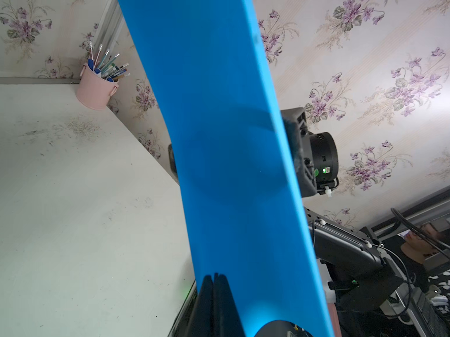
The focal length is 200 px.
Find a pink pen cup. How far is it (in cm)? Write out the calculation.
Position in the image: (95, 90)
Endpoints: (83, 104), (100, 77)
Size in the image = sqrt((100 - 83)**2 + (104 - 77)**2) = 32 px
True size ~ 10.7 cm
Distance = focal length * true size / size in the image = 200 * 10.7 / 32 = 66.9 cm
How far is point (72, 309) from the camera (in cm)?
35.8
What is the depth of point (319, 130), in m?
0.59
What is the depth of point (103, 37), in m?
0.67
